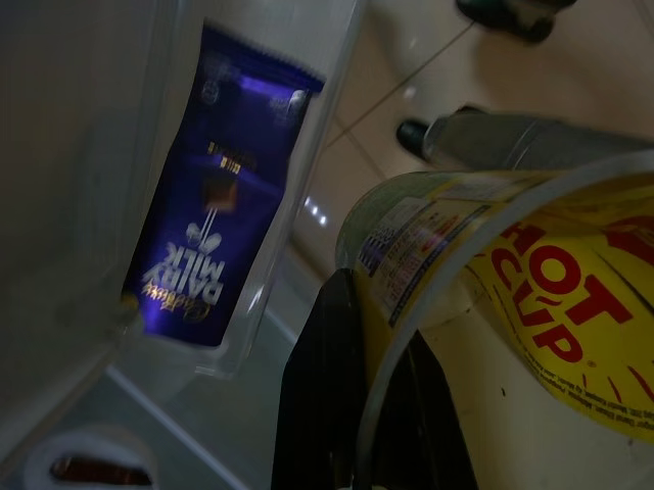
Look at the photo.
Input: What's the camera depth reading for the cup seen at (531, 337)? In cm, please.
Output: 12.3 cm
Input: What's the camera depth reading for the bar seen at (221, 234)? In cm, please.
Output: 18.3 cm
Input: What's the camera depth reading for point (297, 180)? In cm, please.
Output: 20.0 cm
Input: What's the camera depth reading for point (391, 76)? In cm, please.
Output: 76.2 cm
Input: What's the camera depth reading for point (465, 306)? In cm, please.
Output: 14.6 cm
